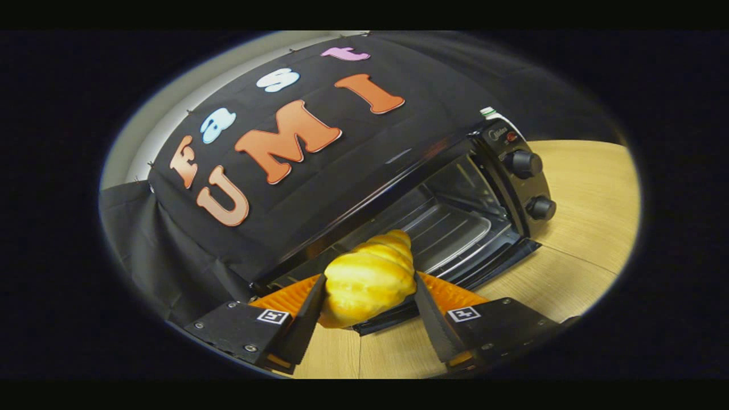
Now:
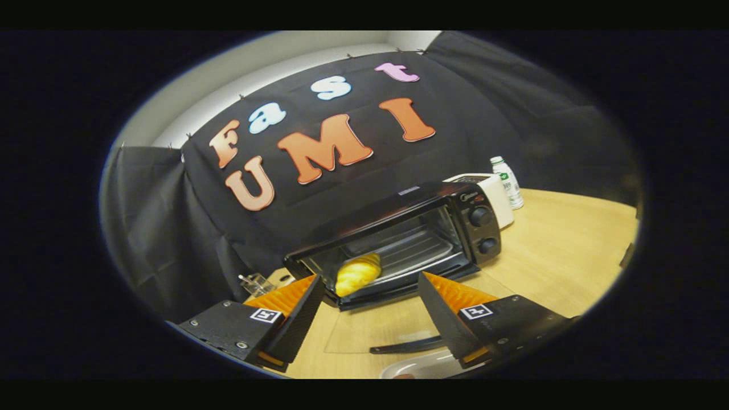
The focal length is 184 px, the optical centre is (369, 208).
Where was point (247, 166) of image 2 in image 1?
[211, 179]
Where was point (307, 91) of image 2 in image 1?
[254, 89]
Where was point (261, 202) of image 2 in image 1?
[239, 214]
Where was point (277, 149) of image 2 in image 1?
[236, 153]
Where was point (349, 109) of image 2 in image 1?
[303, 94]
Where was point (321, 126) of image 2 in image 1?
[276, 117]
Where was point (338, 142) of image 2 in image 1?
[299, 129]
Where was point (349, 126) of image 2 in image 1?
[306, 110]
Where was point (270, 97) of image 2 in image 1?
[217, 104]
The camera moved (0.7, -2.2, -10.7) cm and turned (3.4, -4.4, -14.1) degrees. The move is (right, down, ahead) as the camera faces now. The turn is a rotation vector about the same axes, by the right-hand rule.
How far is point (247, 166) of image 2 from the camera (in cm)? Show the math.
Same point in image 1: (211, 179)
Lens distortion: too large to triangulate
Depth ≈ 73.1 cm
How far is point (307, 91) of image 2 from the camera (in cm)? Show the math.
Same point in image 1: (254, 89)
Lens distortion: too large to triangulate
Depth ≈ 66.7 cm
